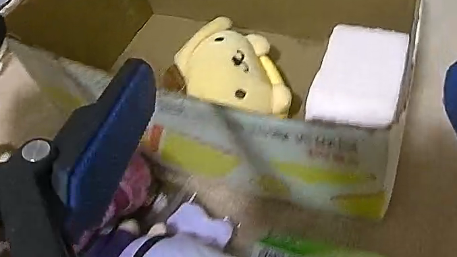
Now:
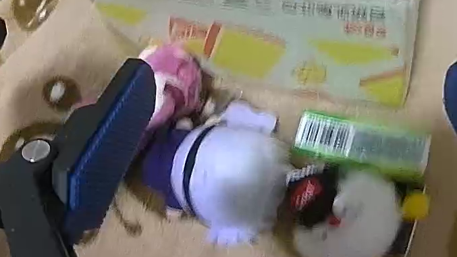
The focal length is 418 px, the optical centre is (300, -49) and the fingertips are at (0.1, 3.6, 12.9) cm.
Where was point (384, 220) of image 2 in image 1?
out of view
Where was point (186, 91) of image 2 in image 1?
[130, 191]
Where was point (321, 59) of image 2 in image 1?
[283, 176]
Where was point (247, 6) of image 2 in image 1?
[190, 117]
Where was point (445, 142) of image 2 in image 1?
out of view
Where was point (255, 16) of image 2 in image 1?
[201, 127]
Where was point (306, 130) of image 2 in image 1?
out of view
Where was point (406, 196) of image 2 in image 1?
out of view
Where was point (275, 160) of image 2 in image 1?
out of view
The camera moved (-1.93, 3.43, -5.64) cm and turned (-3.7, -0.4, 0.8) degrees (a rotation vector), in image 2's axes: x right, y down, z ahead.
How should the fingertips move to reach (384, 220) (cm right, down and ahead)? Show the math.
Match in image 1: out of view, so can't triangulate
Depth: about 17.4 cm
Right of the camera: about 4.2 cm
Down from the camera: about 13.5 cm
From the fingertips = (right, down, depth) - fingertips = (4.2, 13.5, 17.4) - (0.1, 3.6, 12.9) = (4.1, 9.9, 4.5) cm
Would the fingertips close on that exact spot? no
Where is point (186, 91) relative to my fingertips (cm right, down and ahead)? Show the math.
Match in image 1: (130, 191)
Lens distortion: too large to triangulate
Depth: about 27.2 cm
Right of the camera: about -7.9 cm
Down from the camera: about 9.8 cm
From the fingertips = (right, down, depth) - fingertips = (-7.9, 9.8, 27.2) - (0.1, 3.6, 12.9) = (-8.0, 6.2, 14.3) cm
Would the fingertips close on that exact spot? no
